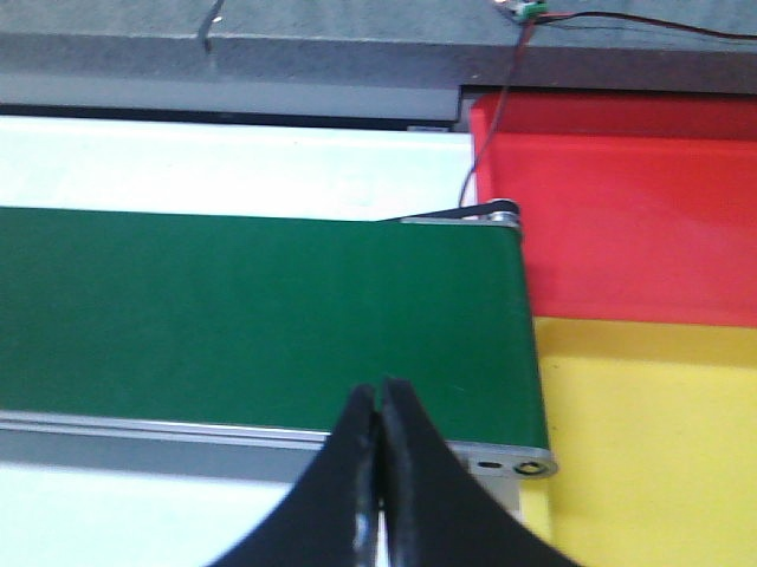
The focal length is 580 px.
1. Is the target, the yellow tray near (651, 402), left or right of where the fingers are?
right
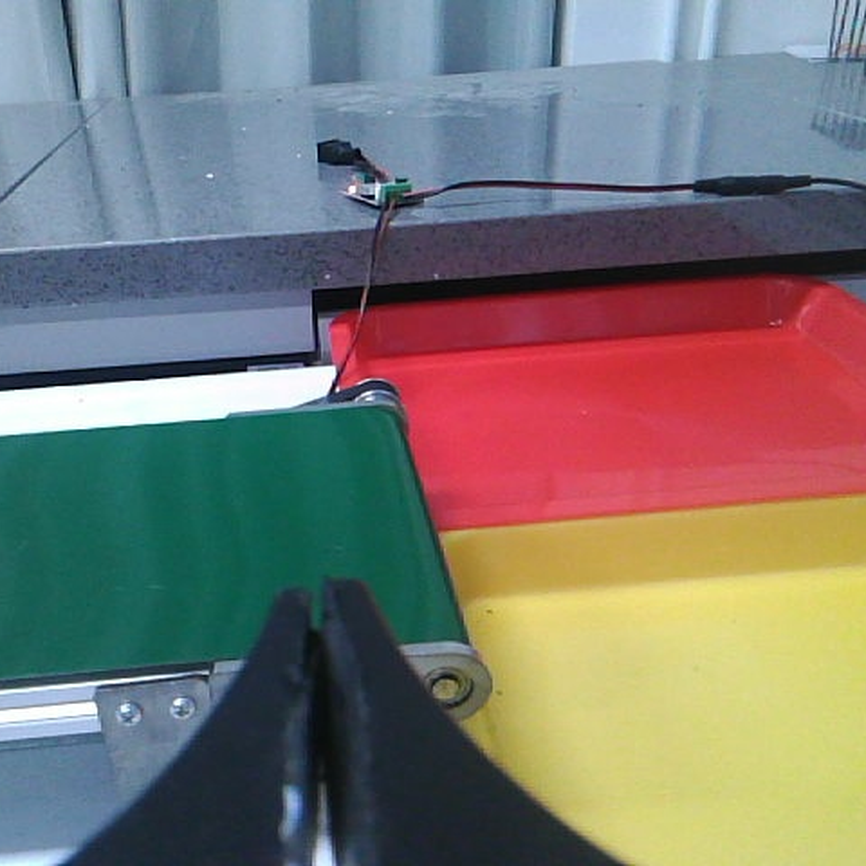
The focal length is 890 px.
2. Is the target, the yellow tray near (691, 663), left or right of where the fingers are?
right
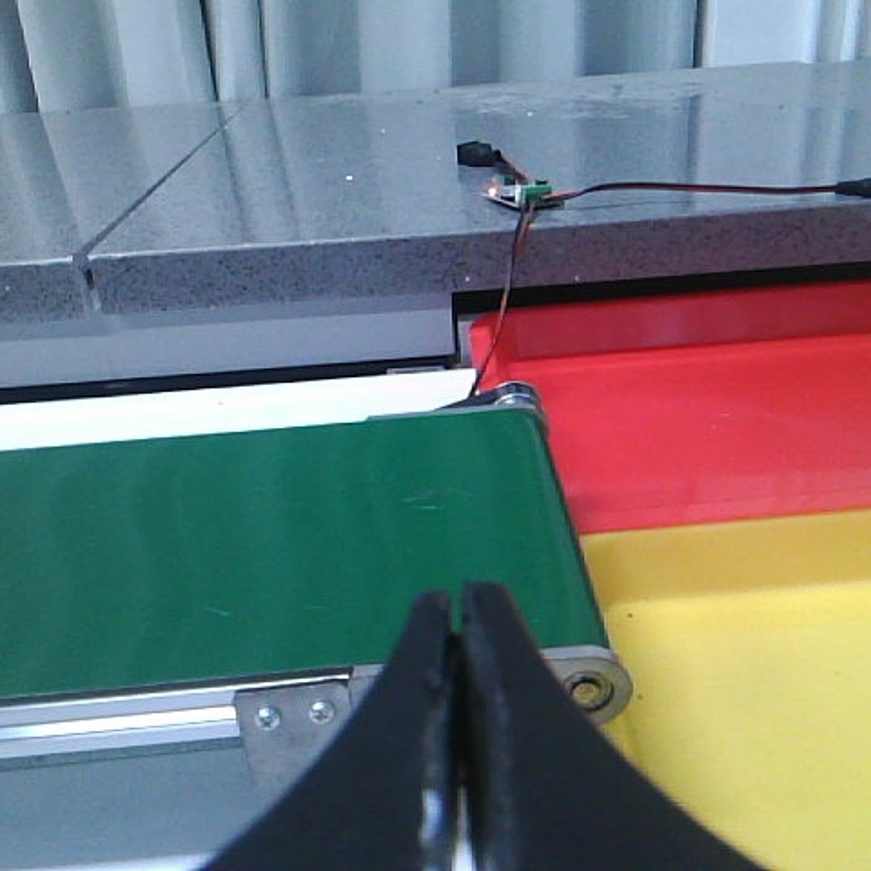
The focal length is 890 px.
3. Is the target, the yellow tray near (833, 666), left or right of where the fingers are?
right
